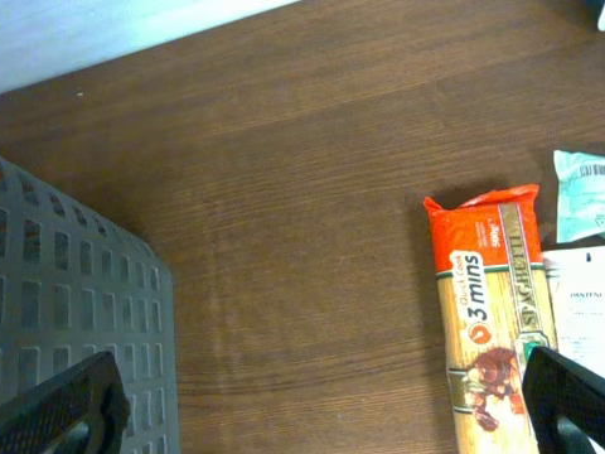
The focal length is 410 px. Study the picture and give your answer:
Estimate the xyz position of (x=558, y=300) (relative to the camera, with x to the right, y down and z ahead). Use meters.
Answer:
(0.200, 0.058, 0.306)

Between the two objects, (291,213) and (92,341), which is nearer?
(92,341)

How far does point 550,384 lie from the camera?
0.082m

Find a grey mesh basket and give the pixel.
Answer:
[35,317]

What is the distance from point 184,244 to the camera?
1.417ft

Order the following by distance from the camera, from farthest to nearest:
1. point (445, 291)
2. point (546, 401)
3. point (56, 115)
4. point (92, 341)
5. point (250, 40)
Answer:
1. point (56, 115)
2. point (250, 40)
3. point (445, 291)
4. point (92, 341)
5. point (546, 401)

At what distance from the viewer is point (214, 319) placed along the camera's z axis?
1.319ft

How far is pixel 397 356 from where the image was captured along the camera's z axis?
0.351 metres

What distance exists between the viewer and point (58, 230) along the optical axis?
0.845 feet

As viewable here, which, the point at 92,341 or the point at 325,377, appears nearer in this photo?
the point at 92,341

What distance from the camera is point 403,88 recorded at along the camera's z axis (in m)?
0.414

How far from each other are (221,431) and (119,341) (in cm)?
13.9

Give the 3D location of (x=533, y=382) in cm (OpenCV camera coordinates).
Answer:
(5.2, 3.5, 8.9)

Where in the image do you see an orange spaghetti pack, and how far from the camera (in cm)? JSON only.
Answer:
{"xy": [490, 317], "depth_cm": 30.7}

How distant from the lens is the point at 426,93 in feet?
1.333

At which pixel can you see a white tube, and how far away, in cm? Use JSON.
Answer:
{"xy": [601, 317], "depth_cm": 28.2}

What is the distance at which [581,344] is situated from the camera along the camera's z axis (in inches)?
11.15

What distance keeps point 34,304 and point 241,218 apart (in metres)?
0.217

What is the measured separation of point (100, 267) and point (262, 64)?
289mm

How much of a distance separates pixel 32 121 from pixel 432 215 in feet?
1.655
